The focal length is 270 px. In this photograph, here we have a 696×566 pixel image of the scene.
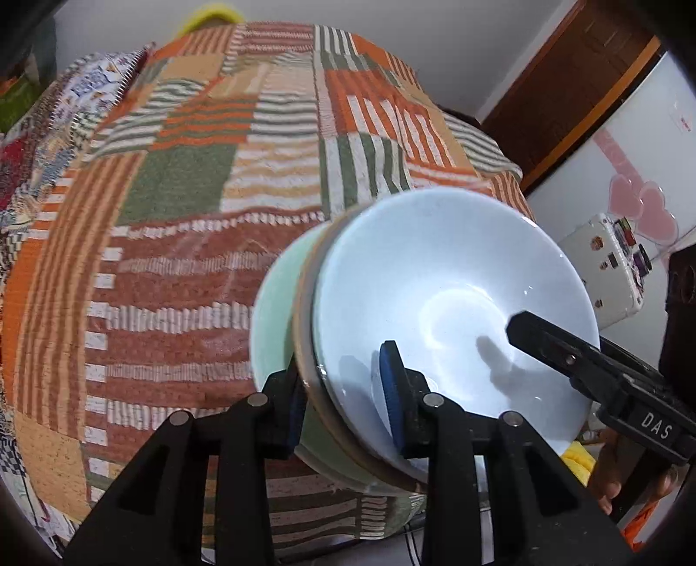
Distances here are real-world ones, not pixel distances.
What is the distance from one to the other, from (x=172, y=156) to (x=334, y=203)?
18.1cm

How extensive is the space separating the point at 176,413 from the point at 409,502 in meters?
0.16

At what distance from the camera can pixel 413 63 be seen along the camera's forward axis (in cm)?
127.5

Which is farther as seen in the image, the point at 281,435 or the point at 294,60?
the point at 294,60

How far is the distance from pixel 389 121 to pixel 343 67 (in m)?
0.27

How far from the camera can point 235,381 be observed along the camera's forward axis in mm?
147

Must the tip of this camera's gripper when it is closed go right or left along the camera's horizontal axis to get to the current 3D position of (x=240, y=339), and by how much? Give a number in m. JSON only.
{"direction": "left", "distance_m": 0.069}

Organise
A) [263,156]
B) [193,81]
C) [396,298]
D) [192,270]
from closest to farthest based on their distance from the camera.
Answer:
[396,298] → [192,270] → [263,156] → [193,81]

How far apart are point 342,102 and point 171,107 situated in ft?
0.78

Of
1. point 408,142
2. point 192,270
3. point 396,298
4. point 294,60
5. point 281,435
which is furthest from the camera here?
point 294,60

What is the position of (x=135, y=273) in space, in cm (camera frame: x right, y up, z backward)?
(-16.2, 0.6, -15.5)

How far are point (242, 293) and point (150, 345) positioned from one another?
0.08m

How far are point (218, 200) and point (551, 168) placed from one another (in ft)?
4.76

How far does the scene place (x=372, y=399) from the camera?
0.325ft

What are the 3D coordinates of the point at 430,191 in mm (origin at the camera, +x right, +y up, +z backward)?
(44, 49, -135)

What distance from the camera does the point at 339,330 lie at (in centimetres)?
10.6

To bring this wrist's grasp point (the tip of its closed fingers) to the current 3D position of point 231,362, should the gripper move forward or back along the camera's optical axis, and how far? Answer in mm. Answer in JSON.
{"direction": "forward", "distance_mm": 21}

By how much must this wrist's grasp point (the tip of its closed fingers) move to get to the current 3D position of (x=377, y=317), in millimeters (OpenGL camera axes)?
(14, 17, 0)

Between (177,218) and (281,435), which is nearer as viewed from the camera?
(281,435)

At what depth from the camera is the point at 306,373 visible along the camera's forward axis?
0.09 metres

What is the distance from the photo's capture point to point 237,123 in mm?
246

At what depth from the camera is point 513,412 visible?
0.209 feet

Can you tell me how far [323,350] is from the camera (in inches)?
3.60

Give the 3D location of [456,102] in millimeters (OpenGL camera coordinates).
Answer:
(875, 1456, -1698)

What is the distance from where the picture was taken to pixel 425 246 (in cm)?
14.7

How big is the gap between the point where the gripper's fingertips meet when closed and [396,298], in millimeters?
38
